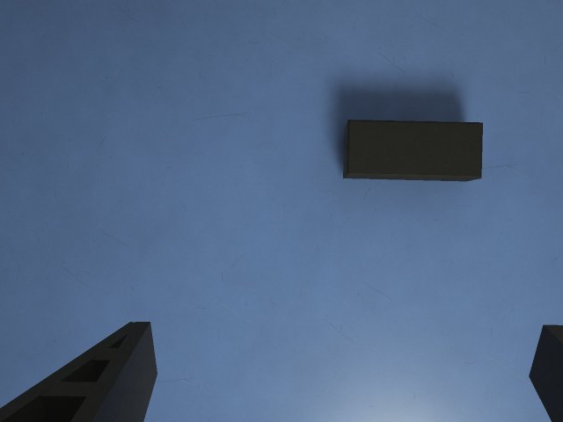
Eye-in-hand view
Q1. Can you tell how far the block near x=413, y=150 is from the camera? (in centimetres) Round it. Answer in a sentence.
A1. It's about 27 cm away.

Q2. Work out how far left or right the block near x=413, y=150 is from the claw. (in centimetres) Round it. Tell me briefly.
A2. Close to 6 cm right.

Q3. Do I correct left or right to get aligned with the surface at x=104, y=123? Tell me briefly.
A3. Left, as far as I can tell.

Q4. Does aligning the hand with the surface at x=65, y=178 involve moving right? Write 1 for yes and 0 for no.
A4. 0

